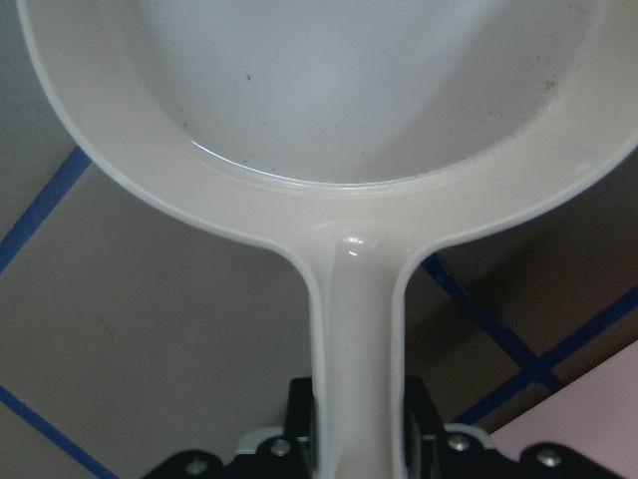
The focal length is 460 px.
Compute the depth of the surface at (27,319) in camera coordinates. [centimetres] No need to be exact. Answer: 26
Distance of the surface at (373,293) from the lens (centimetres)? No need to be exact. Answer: 16
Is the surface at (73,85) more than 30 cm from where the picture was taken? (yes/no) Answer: No
